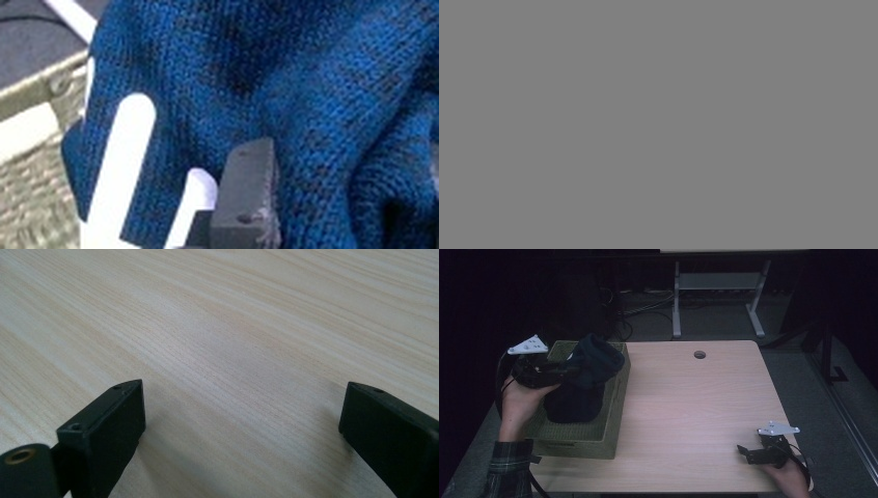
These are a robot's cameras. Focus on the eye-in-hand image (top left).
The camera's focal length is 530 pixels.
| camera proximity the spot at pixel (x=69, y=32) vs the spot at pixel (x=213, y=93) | the spot at pixel (x=213, y=93) |
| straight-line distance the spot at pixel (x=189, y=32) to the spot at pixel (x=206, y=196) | 3.2 centimetres |
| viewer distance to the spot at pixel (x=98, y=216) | 11.7 centimetres |
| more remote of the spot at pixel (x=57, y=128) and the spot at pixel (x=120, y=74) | the spot at pixel (x=57, y=128) |
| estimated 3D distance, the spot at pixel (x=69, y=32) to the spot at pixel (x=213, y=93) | 165.8 centimetres |
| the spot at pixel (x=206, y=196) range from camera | 10.3 centimetres |
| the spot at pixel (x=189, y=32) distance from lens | 10.5 centimetres |
